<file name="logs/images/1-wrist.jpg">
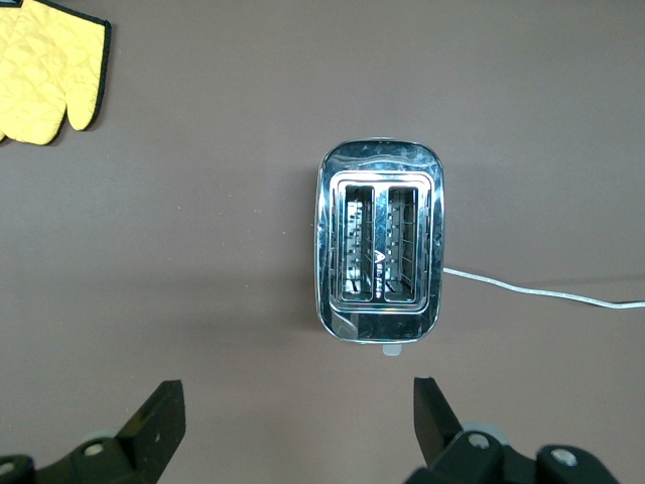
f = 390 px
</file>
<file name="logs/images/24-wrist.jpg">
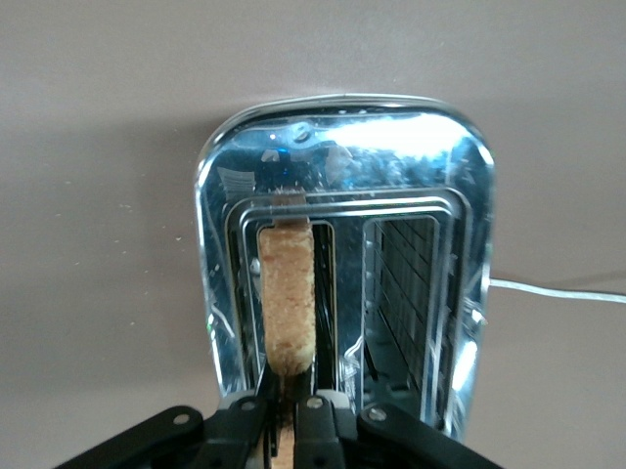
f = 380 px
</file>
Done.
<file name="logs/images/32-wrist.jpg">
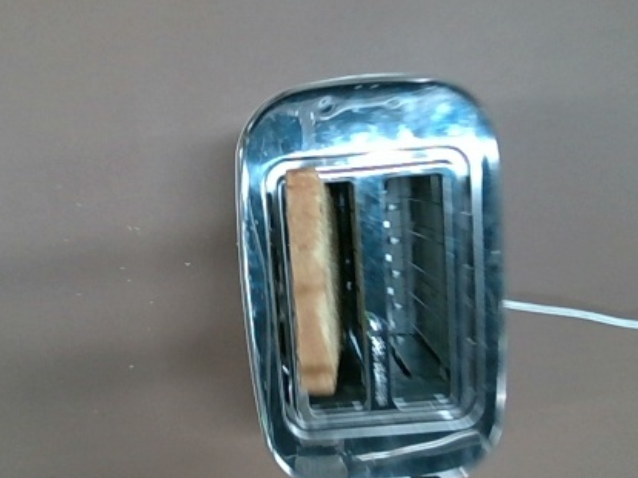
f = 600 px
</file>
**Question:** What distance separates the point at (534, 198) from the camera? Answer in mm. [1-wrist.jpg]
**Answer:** 632mm

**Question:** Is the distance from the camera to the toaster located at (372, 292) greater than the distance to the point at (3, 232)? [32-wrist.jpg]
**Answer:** no

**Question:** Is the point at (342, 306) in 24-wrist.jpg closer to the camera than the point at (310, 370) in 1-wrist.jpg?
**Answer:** yes

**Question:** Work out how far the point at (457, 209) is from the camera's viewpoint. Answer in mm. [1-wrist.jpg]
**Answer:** 638mm

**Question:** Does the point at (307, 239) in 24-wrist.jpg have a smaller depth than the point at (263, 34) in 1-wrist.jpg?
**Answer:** yes

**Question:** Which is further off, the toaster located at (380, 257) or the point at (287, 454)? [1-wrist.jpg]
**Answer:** the point at (287, 454)

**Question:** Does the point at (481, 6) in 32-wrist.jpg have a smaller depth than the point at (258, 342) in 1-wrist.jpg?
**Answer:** yes

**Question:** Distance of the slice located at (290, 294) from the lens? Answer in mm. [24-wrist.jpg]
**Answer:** 140mm

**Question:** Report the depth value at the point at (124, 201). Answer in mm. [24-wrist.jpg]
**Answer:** 351mm

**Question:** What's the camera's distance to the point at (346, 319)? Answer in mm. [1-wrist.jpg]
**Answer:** 469mm

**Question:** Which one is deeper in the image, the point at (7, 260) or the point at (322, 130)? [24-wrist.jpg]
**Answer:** the point at (7, 260)

